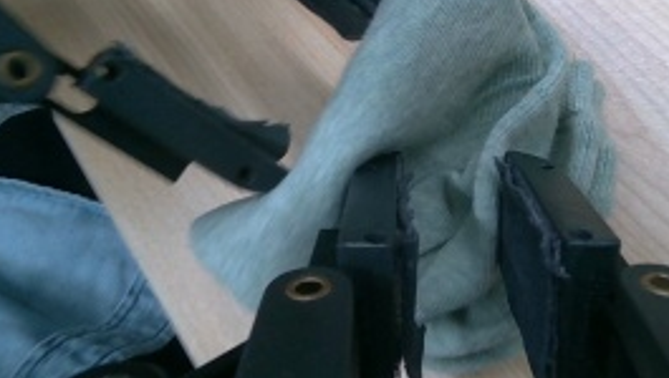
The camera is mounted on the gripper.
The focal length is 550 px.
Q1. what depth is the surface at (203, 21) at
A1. 182 mm

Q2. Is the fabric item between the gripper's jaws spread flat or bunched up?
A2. Bunched up

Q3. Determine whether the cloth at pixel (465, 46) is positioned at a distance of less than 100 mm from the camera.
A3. Yes

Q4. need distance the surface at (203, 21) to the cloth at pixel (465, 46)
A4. 122 mm

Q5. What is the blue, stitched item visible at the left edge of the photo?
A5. It is a piece of denim clothing, apparently a pair of jeans.

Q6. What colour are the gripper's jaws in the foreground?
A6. The gripper's jaws are black.

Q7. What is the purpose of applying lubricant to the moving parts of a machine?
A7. Lubricant reduces friction and wear between the moving parts.

